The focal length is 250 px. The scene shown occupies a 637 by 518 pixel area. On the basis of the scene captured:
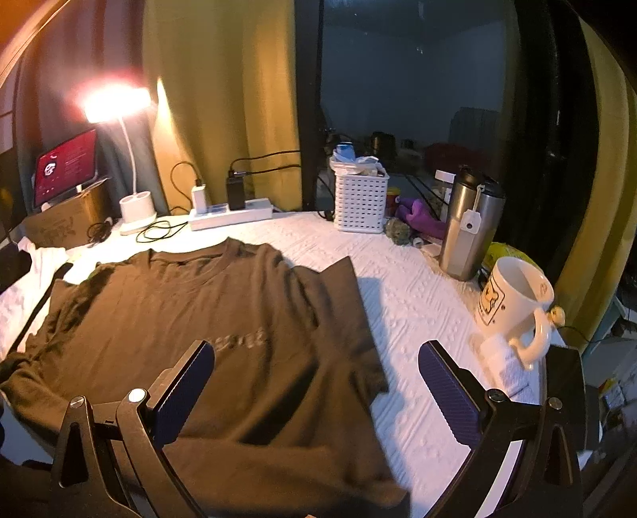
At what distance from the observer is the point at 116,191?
471mm

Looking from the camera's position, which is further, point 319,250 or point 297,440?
point 319,250

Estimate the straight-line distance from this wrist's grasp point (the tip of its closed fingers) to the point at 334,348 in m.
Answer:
0.12

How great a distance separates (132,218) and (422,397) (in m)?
0.69

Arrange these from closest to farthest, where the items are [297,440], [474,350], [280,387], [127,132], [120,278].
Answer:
[297,440]
[280,387]
[474,350]
[120,278]
[127,132]

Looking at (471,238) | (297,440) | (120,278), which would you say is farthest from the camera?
(120,278)

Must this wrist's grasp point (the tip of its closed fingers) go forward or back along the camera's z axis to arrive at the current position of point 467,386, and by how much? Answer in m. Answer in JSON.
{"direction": "back", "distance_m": 0.061}

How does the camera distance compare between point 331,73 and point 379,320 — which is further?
point 331,73

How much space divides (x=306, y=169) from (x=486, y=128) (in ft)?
2.09

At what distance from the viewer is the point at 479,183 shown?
0.26 m

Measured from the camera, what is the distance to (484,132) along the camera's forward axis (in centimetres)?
56.9

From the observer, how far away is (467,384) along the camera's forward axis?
0.07 metres

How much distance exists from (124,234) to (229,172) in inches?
12.05

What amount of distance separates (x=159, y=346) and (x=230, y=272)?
0.16m

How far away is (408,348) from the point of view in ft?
0.83

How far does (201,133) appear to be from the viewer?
424mm

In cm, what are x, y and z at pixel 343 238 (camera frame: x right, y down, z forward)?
(5.0, -6.3, 45.8)

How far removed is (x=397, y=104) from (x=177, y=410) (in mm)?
746

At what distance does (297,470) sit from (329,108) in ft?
2.19

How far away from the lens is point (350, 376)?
0.22 metres

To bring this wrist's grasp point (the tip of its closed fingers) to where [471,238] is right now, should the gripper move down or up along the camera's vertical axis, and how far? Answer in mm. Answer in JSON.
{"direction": "up", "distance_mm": 82}

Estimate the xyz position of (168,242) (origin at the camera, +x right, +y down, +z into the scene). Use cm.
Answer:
(-30.8, -6.0, 43.9)

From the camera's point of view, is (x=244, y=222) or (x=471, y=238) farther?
(x=244, y=222)

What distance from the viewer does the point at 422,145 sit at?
613 millimetres

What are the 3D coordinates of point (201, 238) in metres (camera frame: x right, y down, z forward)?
(-0.233, -0.066, 0.455)

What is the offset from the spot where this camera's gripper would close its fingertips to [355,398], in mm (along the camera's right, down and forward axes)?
(34, 78, 70)

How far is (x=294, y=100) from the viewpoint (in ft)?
1.20
